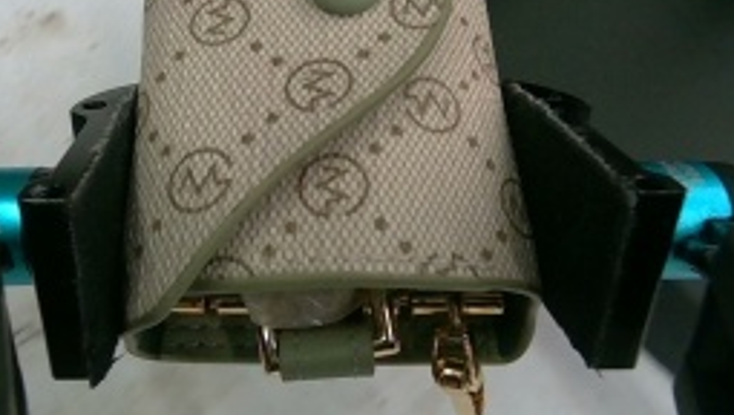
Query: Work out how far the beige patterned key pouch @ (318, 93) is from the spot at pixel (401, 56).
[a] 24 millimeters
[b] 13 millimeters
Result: b
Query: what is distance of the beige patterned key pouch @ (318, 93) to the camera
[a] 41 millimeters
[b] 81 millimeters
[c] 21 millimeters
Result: b
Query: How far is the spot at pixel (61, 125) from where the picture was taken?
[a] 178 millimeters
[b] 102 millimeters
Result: a
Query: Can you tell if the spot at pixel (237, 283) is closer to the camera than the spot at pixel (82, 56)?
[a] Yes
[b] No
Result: a
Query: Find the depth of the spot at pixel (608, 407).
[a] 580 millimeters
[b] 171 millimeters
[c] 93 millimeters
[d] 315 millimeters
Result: b
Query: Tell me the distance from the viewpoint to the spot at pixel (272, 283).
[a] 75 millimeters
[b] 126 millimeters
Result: a
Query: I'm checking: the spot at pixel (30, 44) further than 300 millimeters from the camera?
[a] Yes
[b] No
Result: b
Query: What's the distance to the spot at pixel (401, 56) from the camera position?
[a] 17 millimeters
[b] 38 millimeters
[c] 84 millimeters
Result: c
